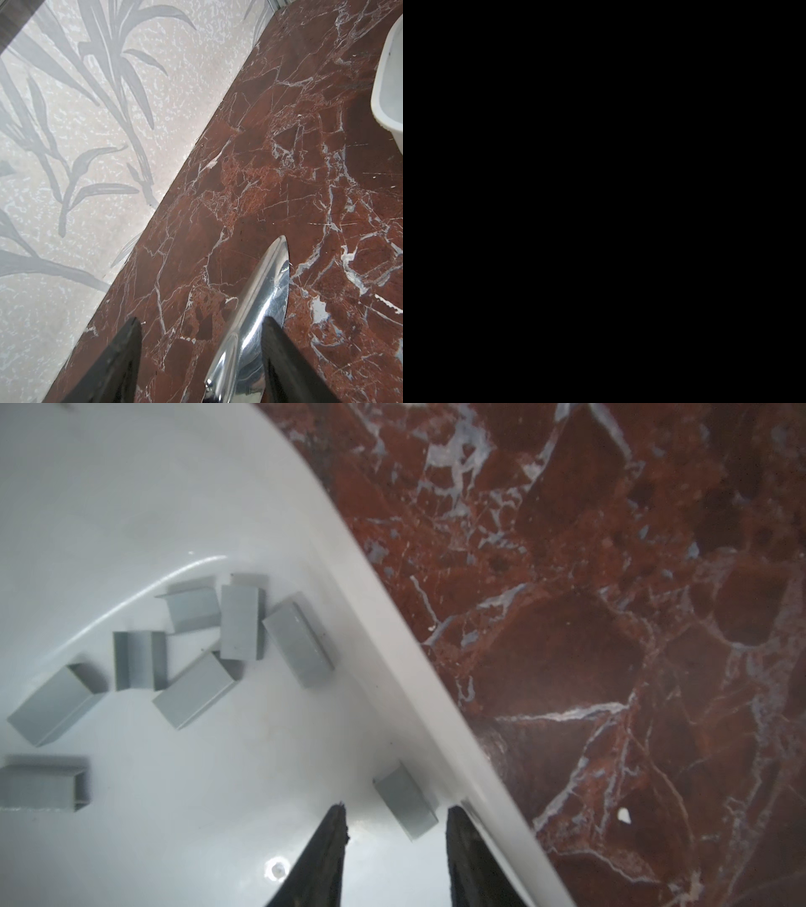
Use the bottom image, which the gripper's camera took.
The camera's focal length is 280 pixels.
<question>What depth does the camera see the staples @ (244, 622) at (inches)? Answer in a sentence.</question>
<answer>The camera sees the staples @ (244, 622) at a depth of 3.9 inches.</answer>
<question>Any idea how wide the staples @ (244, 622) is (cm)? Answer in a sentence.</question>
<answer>The physical width of the staples @ (244, 622) comes out to 1.4 centimetres.</answer>
